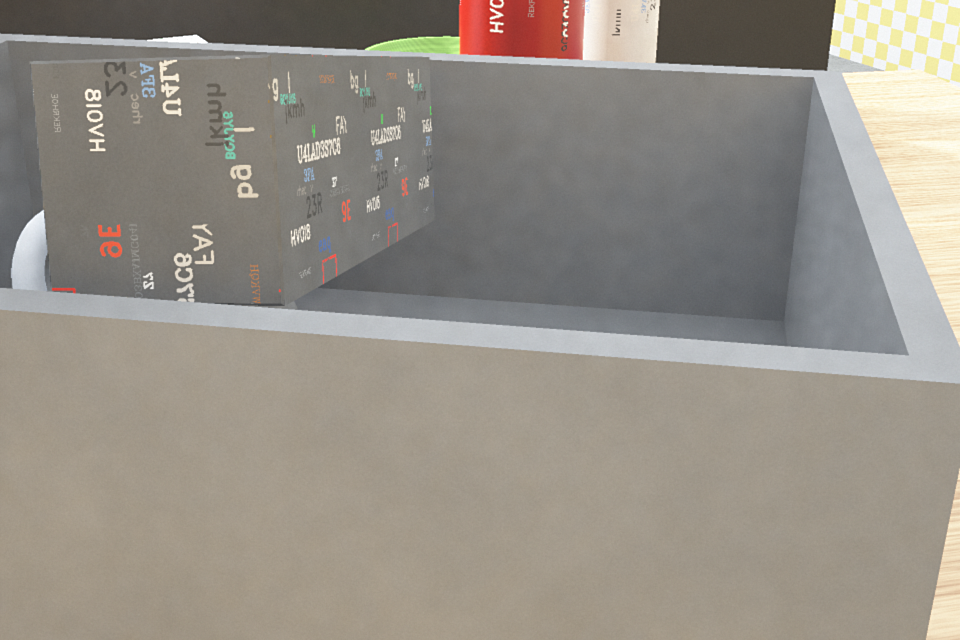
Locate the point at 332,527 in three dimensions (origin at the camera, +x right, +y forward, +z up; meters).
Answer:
(-0.039, 0.331, -0.055)

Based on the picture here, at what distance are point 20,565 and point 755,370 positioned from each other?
0.691ft

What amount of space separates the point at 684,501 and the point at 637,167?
0.945 ft

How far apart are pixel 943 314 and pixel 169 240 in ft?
0.679

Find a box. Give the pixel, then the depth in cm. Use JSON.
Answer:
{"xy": [228, 171], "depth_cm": 34.0}

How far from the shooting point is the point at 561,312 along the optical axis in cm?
60.2

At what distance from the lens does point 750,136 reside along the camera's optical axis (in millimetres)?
561

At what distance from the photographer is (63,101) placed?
345 mm

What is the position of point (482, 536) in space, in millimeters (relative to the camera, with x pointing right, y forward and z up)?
(1, 325, -56)

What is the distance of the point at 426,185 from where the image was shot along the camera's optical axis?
20.35 inches

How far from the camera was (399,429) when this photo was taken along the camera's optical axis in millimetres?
316

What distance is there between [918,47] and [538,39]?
3.739m

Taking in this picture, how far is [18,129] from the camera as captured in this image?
0.613m

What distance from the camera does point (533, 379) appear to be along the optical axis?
0.996ft

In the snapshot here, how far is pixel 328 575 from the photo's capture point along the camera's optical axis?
13.31 inches

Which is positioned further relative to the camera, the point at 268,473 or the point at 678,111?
the point at 678,111

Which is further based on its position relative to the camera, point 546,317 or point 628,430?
point 546,317

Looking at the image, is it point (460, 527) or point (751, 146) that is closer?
point (460, 527)
